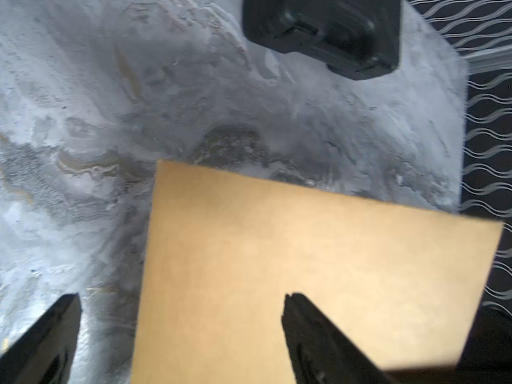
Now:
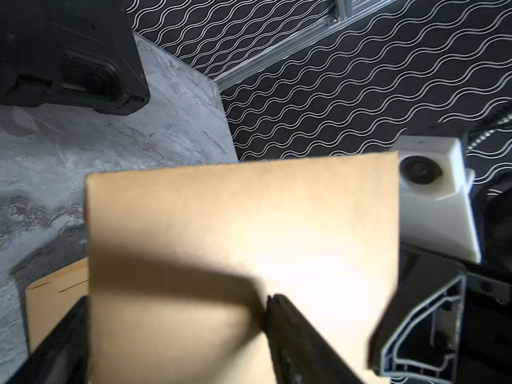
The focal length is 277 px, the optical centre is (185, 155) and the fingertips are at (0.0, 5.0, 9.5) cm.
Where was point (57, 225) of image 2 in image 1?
[272, 168]
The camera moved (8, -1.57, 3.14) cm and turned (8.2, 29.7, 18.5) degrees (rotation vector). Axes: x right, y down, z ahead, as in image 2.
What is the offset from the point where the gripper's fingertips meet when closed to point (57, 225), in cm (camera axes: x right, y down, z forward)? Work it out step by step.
In image 1: (272, 168)
Lens distortion: small
Corrected for the turn = (272, 168) rotated by (-8.2, -29.7, -18.5) degrees = (133, 203)
Parallax in x = 133 − 57 = 76 px
Pixels from centre = 133 − 185 = -52 px
Depth = (focal length × move right − pixels from centre × move ahead) ÷ parallax = (277 × 8 − (-52) × 3.14) ÷ 76 = (2216 − (-163.28)) ÷ 76 = 2379.28 ÷ 76 = 31.3 cm
Right of the camera ≈ -14.5 cm
Down from the camera ≈ 7.4 cm
Offset = (right, down, depth) − fingertips = (-14.5, 7.4, 31.3) − (0.0, 5.0, 9.5) = (-14.5, 2.4, 21.8) cm
Between the fingers? no
